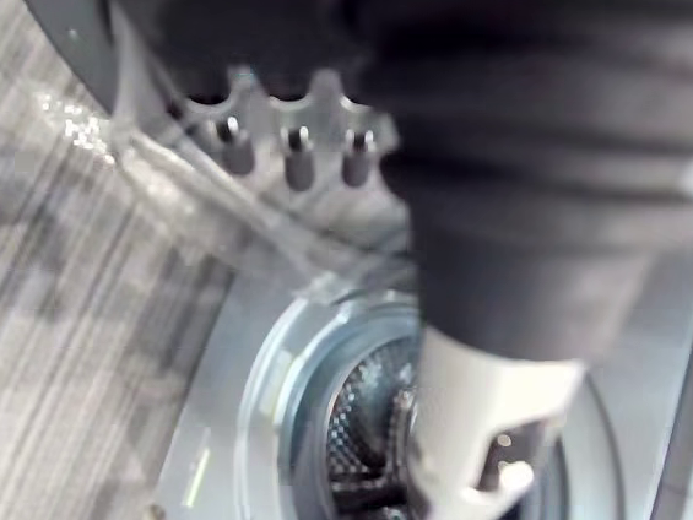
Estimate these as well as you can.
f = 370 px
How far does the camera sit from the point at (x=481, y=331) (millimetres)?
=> Approx. 86 millimetres
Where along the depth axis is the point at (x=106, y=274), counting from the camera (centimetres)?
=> Approx. 56 centimetres
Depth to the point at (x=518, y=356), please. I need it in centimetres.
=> Approx. 6 centimetres
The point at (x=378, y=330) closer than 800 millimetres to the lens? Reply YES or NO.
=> YES
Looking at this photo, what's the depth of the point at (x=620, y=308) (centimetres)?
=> Approx. 6 centimetres
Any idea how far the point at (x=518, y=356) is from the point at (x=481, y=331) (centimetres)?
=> Approx. 2 centimetres
